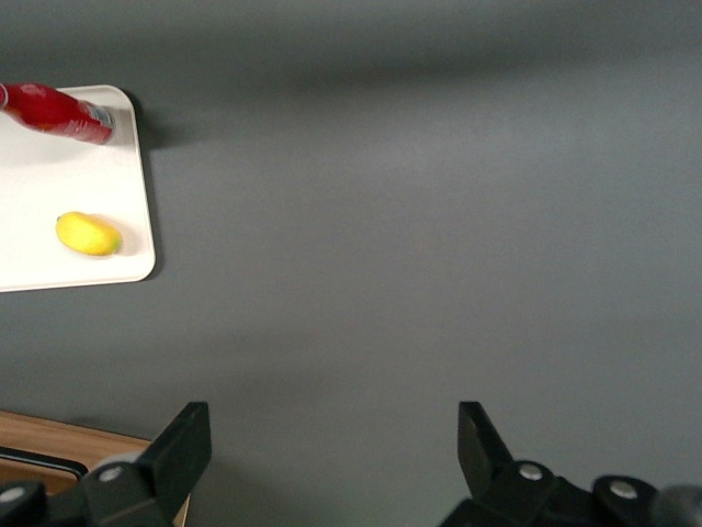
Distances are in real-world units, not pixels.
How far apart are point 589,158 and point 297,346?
0.50m

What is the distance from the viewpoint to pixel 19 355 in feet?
2.04

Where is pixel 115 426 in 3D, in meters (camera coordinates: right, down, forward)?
(-0.368, 0.249, 0.642)

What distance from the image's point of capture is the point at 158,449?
4.29 inches

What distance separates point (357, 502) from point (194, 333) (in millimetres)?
370

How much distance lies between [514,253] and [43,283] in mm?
686

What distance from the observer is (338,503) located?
669 millimetres

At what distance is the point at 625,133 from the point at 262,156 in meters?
0.51

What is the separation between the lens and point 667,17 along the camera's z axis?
573 mm

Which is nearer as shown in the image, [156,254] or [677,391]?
[156,254]

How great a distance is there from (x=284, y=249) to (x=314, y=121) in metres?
0.18

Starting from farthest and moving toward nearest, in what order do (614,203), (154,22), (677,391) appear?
(677,391) → (614,203) → (154,22)

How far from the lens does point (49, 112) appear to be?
17.62 inches

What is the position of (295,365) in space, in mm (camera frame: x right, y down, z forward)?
(-90, 151, 633)

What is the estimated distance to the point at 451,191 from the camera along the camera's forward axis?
600 millimetres

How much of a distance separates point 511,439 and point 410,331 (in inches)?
9.54

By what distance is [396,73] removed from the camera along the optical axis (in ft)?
1.88

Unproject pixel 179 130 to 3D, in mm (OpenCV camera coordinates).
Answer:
(-243, -184, 578)

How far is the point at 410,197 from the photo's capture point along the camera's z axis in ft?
1.97

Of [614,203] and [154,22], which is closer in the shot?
[154,22]

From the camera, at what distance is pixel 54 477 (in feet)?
1.70

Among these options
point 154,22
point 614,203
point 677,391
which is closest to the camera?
point 154,22
